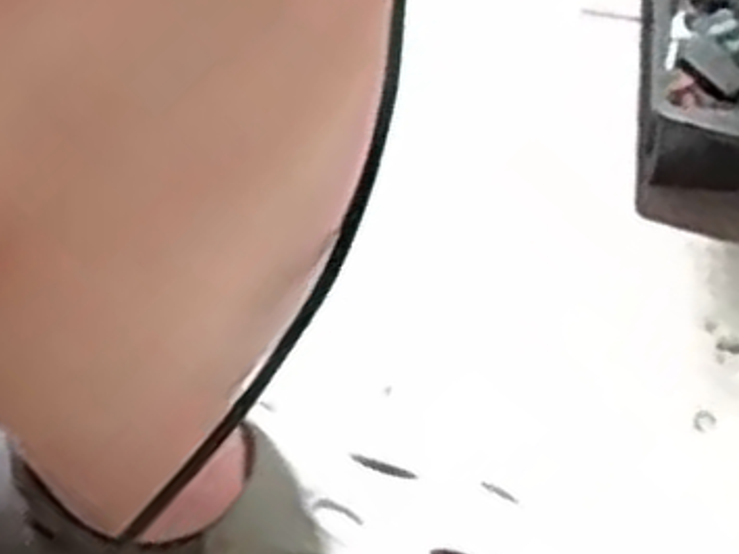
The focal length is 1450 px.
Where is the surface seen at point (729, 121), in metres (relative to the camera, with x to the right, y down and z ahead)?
(0.178, -0.076, 0.716)

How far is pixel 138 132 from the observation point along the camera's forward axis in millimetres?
259

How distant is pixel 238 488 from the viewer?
0.576m

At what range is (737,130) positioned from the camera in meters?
0.715

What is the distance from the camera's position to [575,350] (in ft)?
2.418

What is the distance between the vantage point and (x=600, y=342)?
29.07 inches

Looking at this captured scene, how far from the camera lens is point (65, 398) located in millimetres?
466

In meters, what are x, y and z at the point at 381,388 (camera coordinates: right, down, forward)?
(0.007, 0.056, 0.729)

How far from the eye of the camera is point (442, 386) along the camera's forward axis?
0.729 meters

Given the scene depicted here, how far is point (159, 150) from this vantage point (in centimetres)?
26.8

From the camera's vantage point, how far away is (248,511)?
59.0 centimetres
